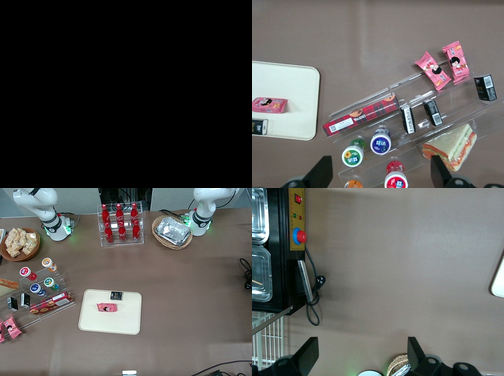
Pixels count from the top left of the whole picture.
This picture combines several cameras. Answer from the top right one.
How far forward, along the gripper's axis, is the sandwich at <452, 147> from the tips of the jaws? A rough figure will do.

9 inches

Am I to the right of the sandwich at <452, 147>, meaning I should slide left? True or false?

False

